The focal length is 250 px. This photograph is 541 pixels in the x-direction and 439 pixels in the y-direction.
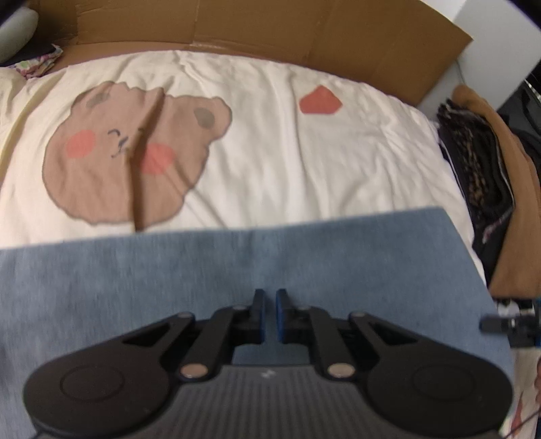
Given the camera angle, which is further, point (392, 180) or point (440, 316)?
point (392, 180)

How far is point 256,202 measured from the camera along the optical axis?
7.87 inches

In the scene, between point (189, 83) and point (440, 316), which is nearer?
point (440, 316)

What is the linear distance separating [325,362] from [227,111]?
251 millimetres

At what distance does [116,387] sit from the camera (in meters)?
0.047

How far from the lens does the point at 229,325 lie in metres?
0.087

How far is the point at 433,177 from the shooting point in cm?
27.9

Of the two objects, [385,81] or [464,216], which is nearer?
[464,216]

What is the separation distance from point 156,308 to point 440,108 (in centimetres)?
50.4

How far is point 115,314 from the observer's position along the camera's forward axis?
4.77 inches

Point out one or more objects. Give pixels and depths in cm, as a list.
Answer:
- cream bedspread (270, 142): 23.4 cm
- cardboard sheet (304, 30): 28.2 cm

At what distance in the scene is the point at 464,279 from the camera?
191mm

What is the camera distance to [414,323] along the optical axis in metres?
0.166

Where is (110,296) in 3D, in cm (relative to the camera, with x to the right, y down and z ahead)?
(-9.3, 3.5, 12.5)

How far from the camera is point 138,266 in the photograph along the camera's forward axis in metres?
0.137

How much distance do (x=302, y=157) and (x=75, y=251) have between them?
20.9cm

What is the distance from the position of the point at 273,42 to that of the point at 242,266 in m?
0.366

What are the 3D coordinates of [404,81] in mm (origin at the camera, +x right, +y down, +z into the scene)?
(231, -264, 314)
